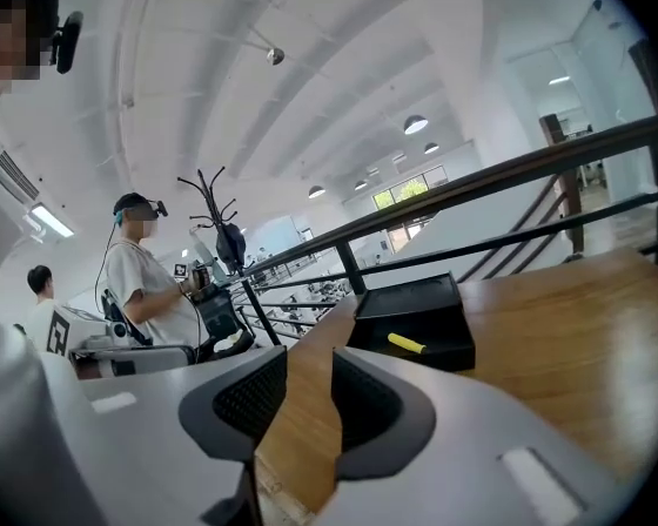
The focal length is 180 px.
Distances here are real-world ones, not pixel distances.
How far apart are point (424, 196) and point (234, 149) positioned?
400.2 cm

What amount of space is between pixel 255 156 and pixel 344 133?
88.12 inches

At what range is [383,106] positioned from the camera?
3017 mm

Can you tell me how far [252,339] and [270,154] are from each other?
13.541ft

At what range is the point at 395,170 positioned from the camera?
498.0cm

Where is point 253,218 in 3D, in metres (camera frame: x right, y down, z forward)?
(-1.986, -1.168, 4.337)

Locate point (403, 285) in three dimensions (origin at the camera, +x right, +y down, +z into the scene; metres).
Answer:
(0.203, 0.062, 0.466)

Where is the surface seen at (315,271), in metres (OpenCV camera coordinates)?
(-0.391, 0.257, 5.125)

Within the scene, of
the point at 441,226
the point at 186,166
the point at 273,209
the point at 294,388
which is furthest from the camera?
the point at 273,209

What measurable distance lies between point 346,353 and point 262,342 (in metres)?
2.225

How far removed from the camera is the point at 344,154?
4674mm

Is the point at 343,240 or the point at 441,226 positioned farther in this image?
the point at 441,226

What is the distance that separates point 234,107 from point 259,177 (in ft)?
7.964

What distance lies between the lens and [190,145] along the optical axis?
7.236ft

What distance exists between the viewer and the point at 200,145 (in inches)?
92.60

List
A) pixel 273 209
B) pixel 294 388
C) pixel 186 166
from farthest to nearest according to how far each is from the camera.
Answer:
pixel 273 209, pixel 186 166, pixel 294 388

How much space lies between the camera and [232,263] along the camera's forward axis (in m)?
0.939

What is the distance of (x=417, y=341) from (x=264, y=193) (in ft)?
16.570

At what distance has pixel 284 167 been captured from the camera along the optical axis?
4.465 meters

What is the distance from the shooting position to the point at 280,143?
3.540 m

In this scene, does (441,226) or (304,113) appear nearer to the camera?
(441,226)

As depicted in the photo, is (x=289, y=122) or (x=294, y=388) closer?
(x=294, y=388)

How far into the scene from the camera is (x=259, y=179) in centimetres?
440.2
